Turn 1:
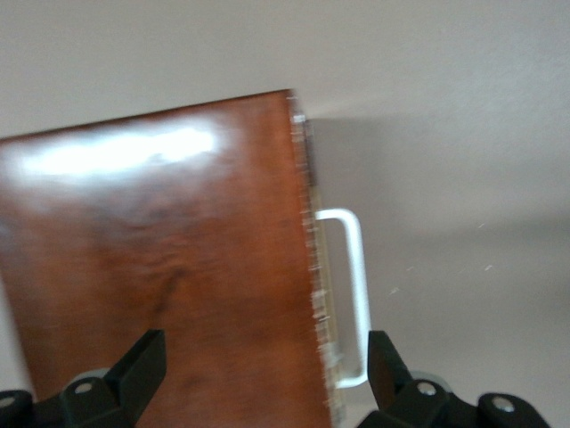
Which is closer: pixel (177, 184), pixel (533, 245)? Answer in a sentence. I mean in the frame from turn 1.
Pixel (177, 184) and pixel (533, 245) differ in depth, and the closer of them is pixel (177, 184).
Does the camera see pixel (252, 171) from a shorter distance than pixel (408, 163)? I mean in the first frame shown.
yep
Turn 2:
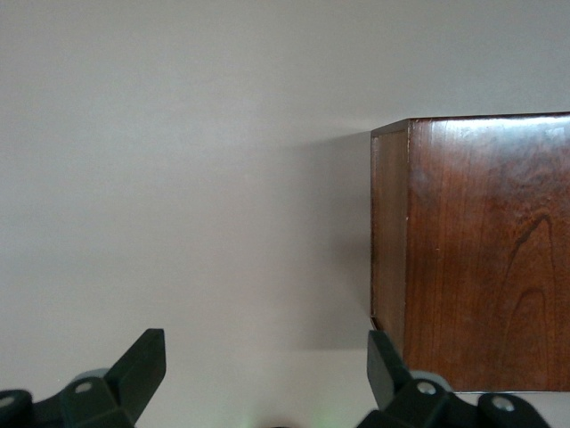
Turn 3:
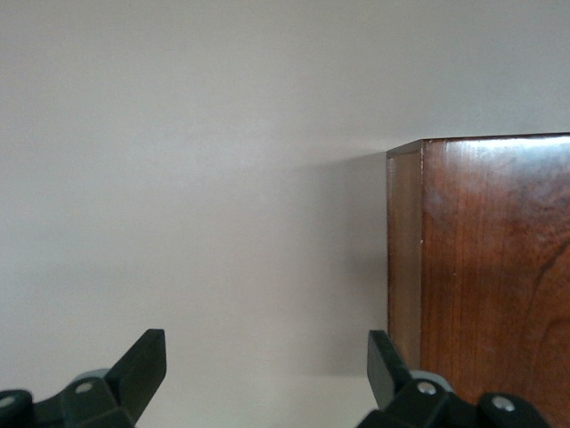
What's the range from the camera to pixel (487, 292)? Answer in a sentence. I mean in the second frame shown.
Pixel (487, 292) lies at roughly 41.2 cm from the camera.
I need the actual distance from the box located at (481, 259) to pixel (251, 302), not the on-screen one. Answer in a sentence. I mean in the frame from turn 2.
The actual distance between the box located at (481, 259) and pixel (251, 302) is close to 40.1 cm.
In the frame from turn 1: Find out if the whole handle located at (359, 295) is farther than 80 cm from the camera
nope
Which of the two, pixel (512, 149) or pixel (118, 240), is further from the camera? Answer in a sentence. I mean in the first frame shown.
For pixel (512, 149) versus pixel (118, 240), the deeper object is pixel (512, 149).
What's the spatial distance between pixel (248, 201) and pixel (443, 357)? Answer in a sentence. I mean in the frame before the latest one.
Between pixel (248, 201) and pixel (443, 357), the distance is 38.3 cm.
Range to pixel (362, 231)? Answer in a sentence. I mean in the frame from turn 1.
Pixel (362, 231) appears at a camera distance of 44.9 cm.
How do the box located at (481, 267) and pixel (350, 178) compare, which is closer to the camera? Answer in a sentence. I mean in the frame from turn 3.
The box located at (481, 267) and pixel (350, 178) differ in depth, and the closer of them is the box located at (481, 267).
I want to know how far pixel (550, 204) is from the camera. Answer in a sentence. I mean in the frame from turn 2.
The distance from the camera to pixel (550, 204) is 39.1 cm.
